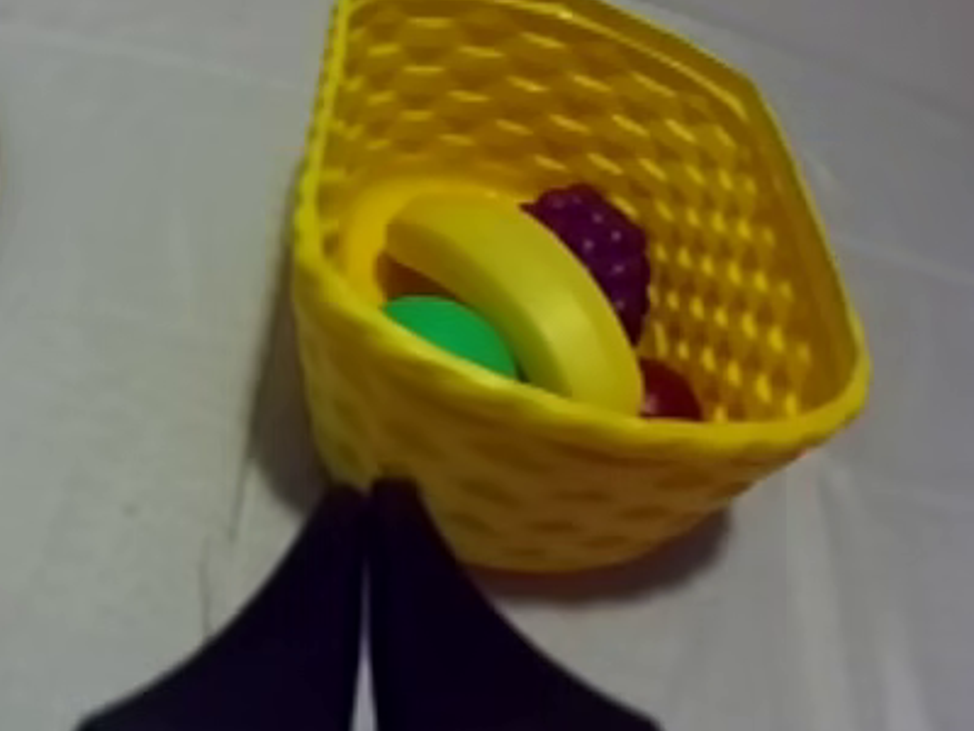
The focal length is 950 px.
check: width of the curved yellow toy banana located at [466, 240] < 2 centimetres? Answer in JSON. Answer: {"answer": false}
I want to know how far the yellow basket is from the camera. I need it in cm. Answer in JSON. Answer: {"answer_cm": 39.5}
